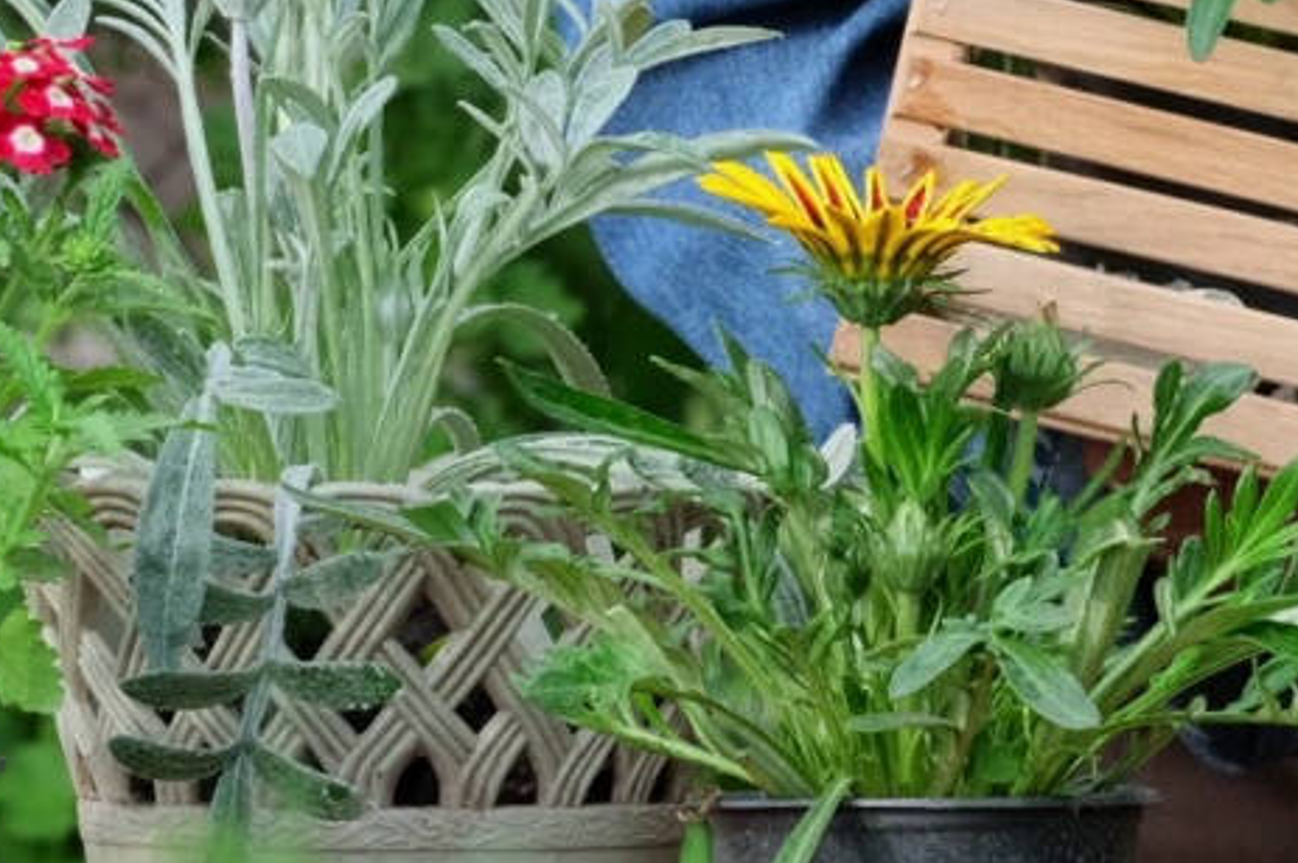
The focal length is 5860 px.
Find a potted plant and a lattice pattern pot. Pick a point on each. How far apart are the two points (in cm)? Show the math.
Potted plant: at (323, 424), depth ≈ 132.5 cm
Lattice pattern pot: at (391, 631), depth ≈ 128.7 cm
Offset in the image plane ≈ 5.0 cm
Depth offset = 132.5 − 128.7 = 3.8 cm
Distance = √(offset in the image plane² + depth offset²) = √(5.0² + 3.8²) = 6.3 cm
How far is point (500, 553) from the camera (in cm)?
124.5
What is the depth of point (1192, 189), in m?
1.376
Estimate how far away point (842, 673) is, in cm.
123.2
